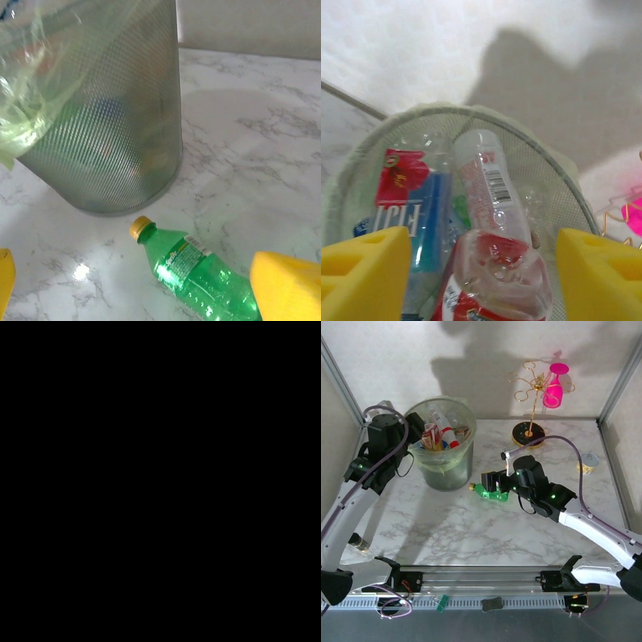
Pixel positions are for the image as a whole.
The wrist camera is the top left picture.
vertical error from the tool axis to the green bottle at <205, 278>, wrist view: Down by 0.135 m.
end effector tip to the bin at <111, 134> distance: 0.155 m.
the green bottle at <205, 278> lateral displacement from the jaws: Right by 0.070 m.
